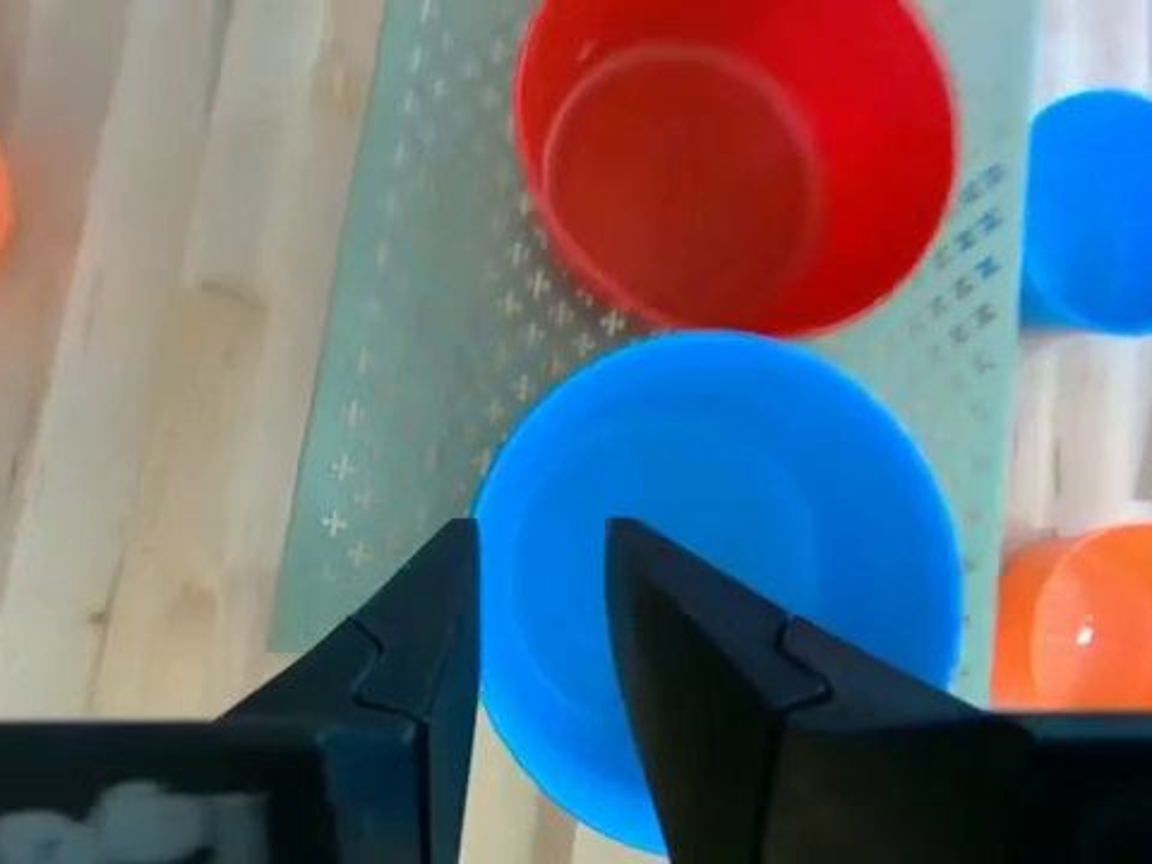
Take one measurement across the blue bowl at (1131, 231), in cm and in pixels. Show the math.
Actual span ≈ 11.5 cm
Edges: (1126, 335), (1140, 96)
Span in the image = √((1140 − 1126)² + (335 − 96)²) = 239 px
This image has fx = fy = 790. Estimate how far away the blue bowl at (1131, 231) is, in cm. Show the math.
Depth = focal length × actual span / span in the image = 790 × 11.5 / 239 = 38.0 cm
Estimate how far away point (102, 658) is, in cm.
33.9
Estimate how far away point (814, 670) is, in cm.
6.4
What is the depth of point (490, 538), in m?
0.186
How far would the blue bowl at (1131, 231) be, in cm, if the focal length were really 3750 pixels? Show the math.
Depth = focal length × actual span / span in the image = 3750 × 11.5 / 239 = 180.4 cm
